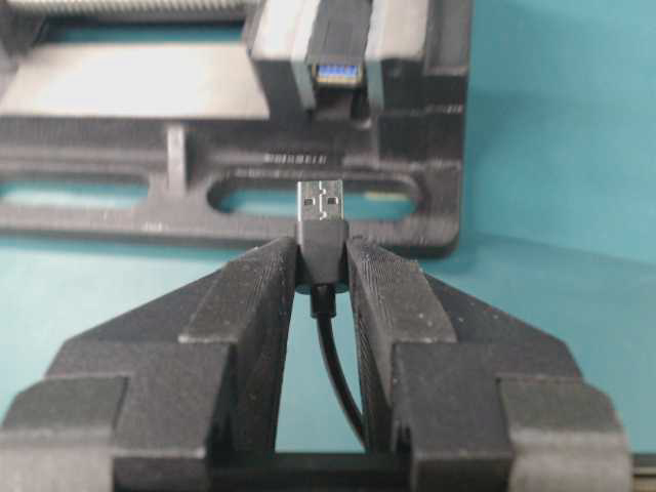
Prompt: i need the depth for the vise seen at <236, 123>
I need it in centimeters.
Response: Around 22.4 cm.

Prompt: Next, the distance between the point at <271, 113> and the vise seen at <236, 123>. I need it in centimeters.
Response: Around 1.4 cm.

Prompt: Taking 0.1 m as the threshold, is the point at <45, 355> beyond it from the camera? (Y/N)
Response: Y.

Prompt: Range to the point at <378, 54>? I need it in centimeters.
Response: Around 19.3 cm.

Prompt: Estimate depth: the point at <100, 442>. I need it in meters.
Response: Around 0.068 m.

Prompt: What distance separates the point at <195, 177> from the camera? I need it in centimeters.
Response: Around 23.4 cm.

